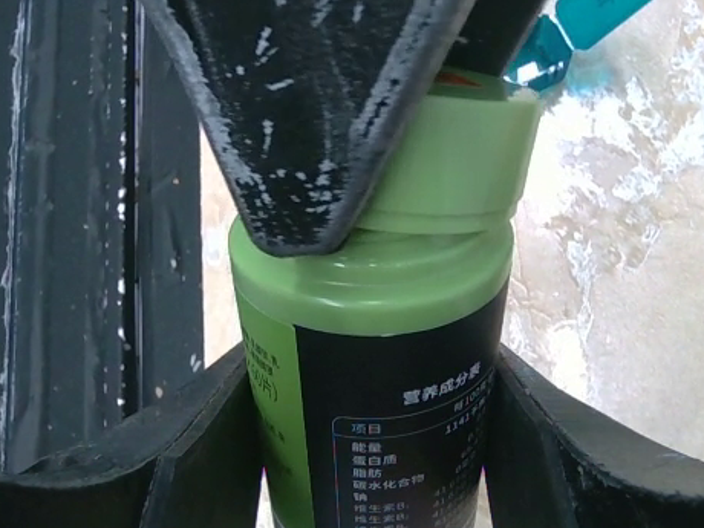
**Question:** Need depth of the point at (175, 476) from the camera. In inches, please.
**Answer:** 3.0

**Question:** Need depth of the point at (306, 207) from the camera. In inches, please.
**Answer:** 3.0

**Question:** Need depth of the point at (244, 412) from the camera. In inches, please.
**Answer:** 4.5

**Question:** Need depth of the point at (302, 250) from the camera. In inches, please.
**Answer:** 3.2

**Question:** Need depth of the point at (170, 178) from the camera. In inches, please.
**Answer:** 12.6

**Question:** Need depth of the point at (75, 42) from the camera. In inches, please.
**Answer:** 13.6

